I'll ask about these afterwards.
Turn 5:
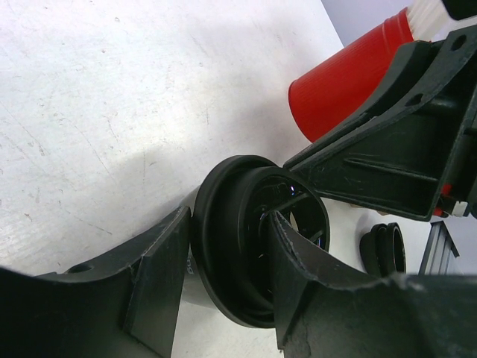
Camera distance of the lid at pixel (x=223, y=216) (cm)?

About 13.2 cm.

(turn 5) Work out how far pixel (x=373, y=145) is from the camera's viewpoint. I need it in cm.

Estimated at 15.7 cm.

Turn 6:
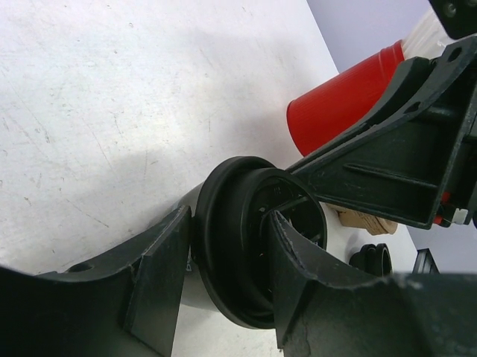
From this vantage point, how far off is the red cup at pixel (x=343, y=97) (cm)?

Estimated at 34.8 cm.

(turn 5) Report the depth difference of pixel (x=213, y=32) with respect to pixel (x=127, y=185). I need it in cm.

Just about 11.0 cm.

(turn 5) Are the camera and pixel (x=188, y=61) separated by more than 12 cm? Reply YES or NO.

YES.

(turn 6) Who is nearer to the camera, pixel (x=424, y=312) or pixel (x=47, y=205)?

Going with pixel (x=424, y=312).

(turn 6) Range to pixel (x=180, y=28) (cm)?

That's 29.6 cm.

